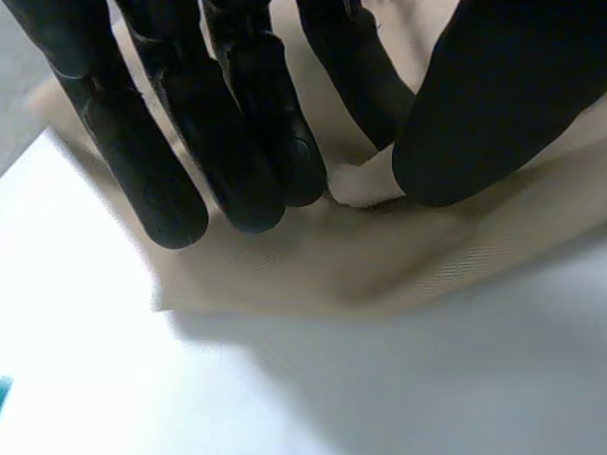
camera distance: the spot at column 234, row 425 less than the spot at column 148, row 352?
(A) Yes
(B) No
A
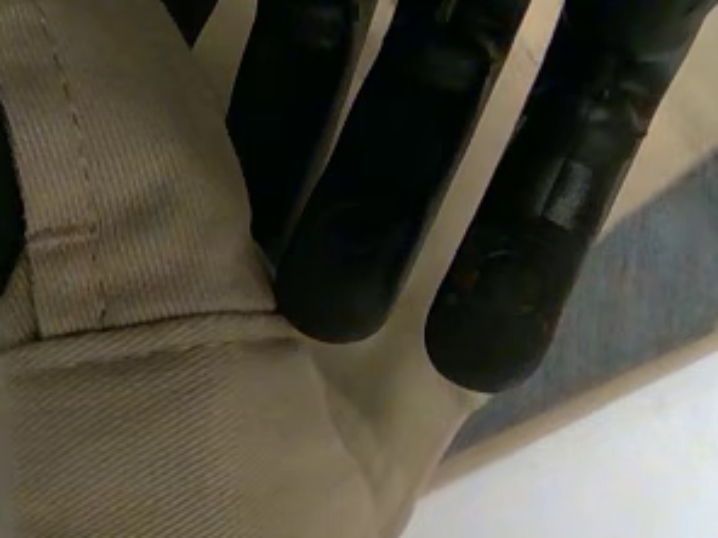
camera distance: the spot at column 670, row 265 less than the spot at column 20, row 451?
(A) No
(B) Yes
A
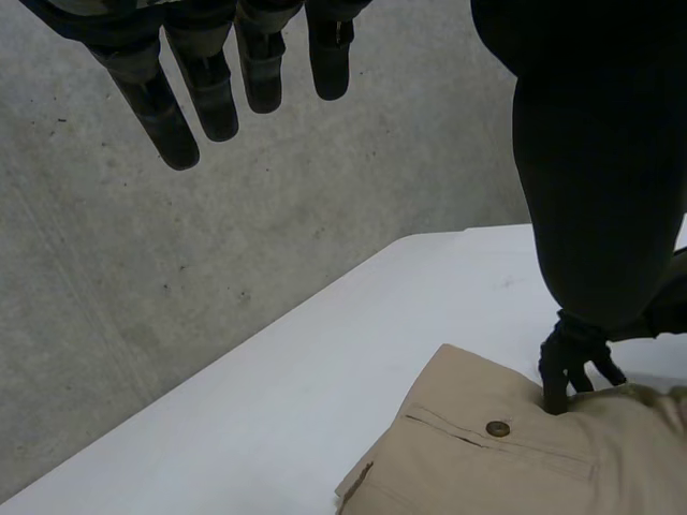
camera distance: the spot at column 359, row 483 less than the spot at column 474, row 142?
(A) No
(B) Yes
B
